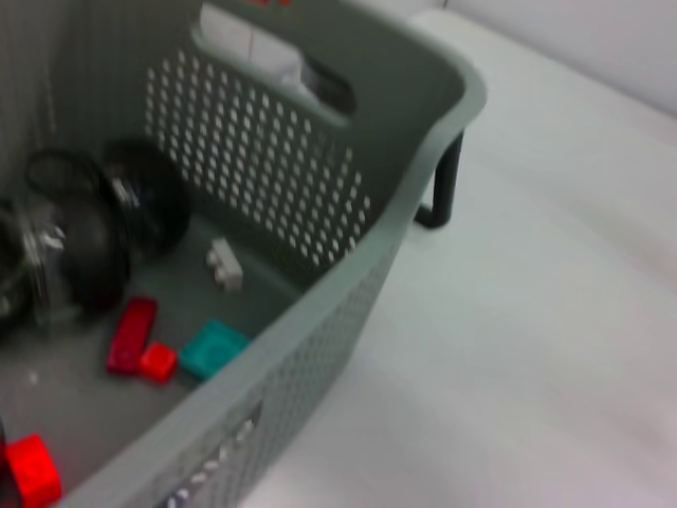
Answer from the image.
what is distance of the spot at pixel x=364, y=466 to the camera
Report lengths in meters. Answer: approx. 0.346 meters
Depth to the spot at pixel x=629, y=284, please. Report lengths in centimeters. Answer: approx. 50.7 centimeters
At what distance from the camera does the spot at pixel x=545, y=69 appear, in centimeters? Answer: approx. 75.4 centimeters
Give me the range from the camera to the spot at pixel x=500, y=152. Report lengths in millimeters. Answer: approx. 605 millimeters
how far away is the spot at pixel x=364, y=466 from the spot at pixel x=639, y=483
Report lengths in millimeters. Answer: approx. 165 millimeters
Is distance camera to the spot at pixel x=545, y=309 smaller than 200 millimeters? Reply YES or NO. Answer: NO
